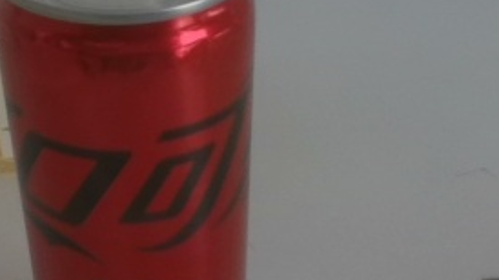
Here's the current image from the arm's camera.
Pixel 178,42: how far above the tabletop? 139 mm.
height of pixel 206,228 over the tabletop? 89 mm.
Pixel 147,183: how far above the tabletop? 107 mm.
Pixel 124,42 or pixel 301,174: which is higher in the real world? Pixel 124,42.
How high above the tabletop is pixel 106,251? 88 mm.
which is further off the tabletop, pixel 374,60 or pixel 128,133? Pixel 128,133.
